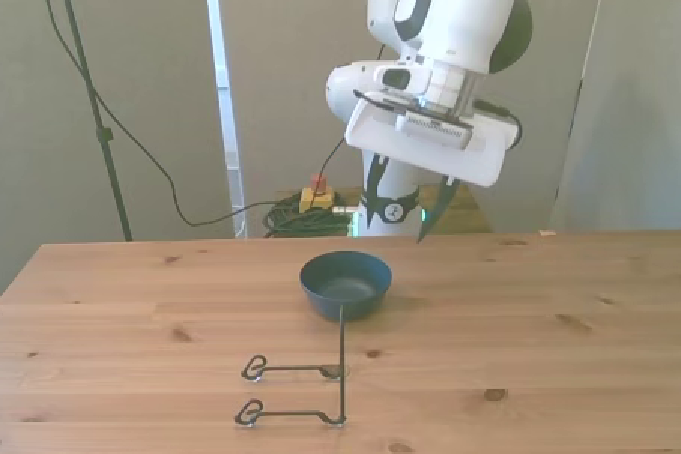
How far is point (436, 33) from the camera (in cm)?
66.5
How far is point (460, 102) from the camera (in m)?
0.68
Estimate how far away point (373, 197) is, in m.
0.77
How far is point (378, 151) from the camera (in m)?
0.74
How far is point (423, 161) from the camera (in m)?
0.73
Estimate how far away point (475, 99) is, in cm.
69.3
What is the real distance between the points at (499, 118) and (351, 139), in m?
0.18
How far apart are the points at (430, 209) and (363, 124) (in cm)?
14.0
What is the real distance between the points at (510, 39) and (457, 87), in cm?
13.8
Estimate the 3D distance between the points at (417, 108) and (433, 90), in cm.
3.8
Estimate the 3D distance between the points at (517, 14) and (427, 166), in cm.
22.2
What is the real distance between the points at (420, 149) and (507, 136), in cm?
10.5
